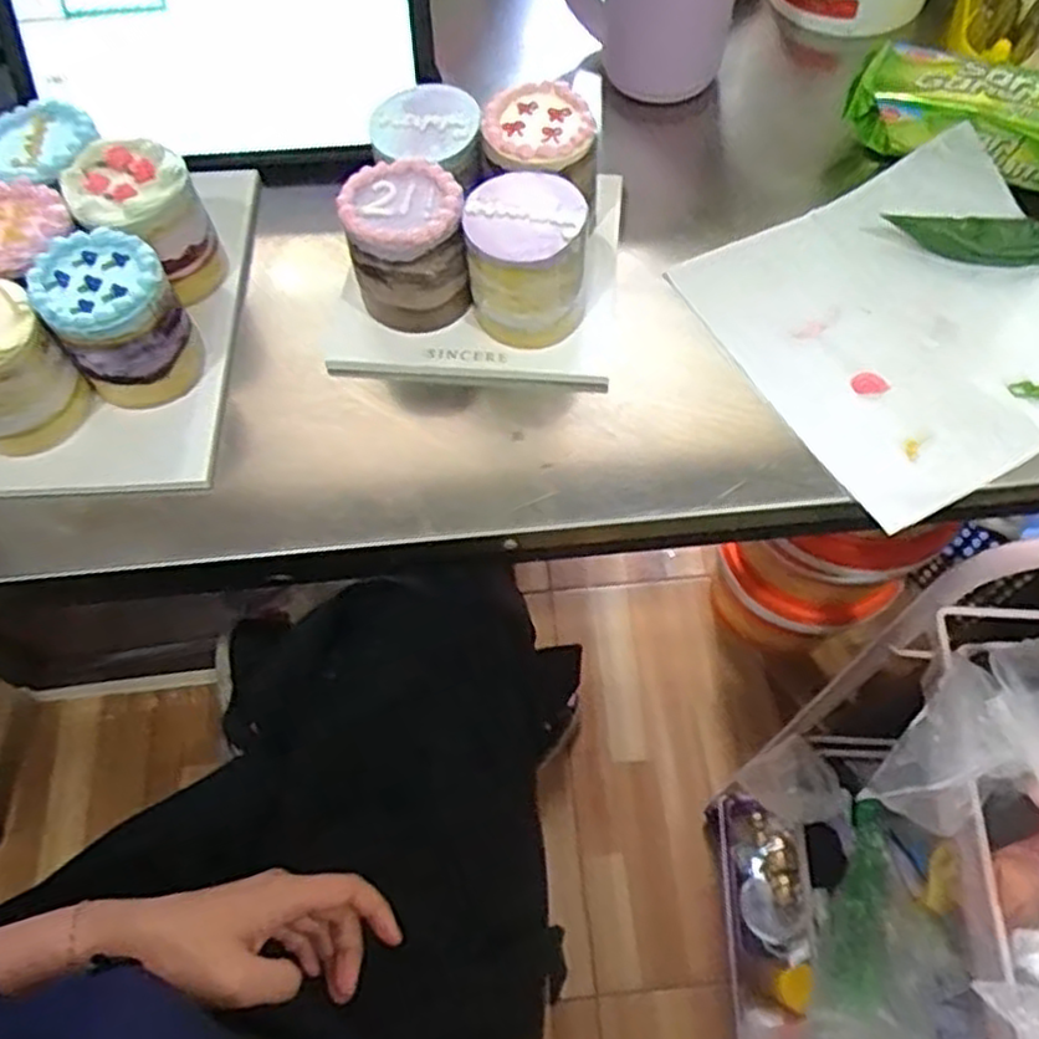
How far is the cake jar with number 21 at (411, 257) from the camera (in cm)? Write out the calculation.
Edge pixels: (403, 159), (404, 333)
Physical size ≈ 8.7 cm
Size in pixels = sqrt((404 - 403)^2 + (333 - 159)^2) = 174 px
Focal length ≈ 840 px
Depth = focal length * physical size / size in pixels = 840 * 8.7 / 174 = 42.0 cm
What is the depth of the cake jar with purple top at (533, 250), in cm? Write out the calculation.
Edge pixels: (525, 171), (525, 350)
Physical size ≈ 8.9 cm
Size in pixels = 350 - 171 = 179 px
Depth = focal length * physical size / size in pixels = 840 * 8.9 / 179 = 41.8 cm
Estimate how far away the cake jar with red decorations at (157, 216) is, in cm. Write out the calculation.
Edge pixels: (74, 159), (226, 275)
Physical size ≈ 9.8 cm
Size in pixels = sqrt((226 - 74)^2 + (275 - 159)^2) = 191 px
Depth = focal length * physical size / size in pixels = 840 * 9.8 / 191 = 43.1 cm
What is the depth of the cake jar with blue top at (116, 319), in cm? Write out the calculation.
Edge pixels: (64, 237), (173, 401)
Physical size ≈ 9.6 cm
Size in pixels = sqrt((173 - 64)^2 + (401 - 237)^2) = 197 px
Depth = focal length * physical size / size in pixels = 840 * 9.6 / 197 = 40.9 cm
